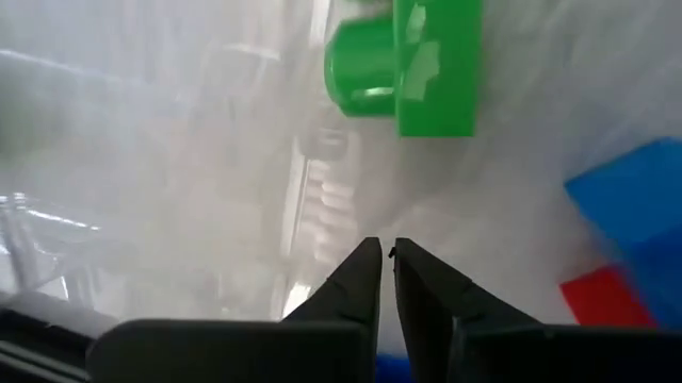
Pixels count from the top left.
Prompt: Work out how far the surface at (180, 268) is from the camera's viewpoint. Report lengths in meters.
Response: 0.170 m.

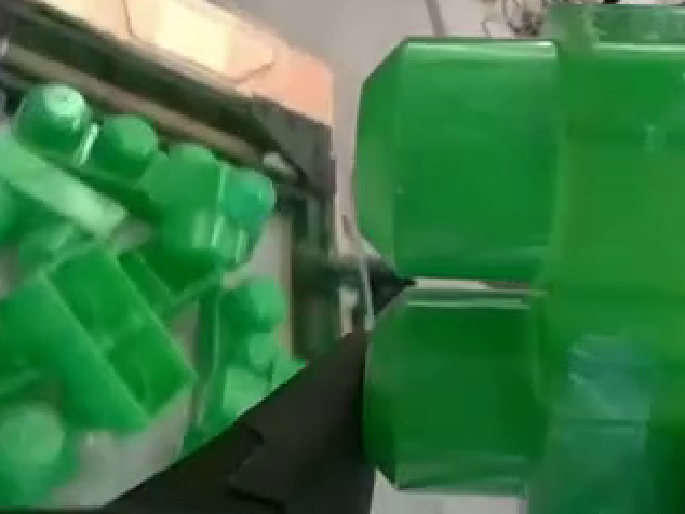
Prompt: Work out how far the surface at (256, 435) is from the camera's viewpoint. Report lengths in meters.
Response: 0.073 m.

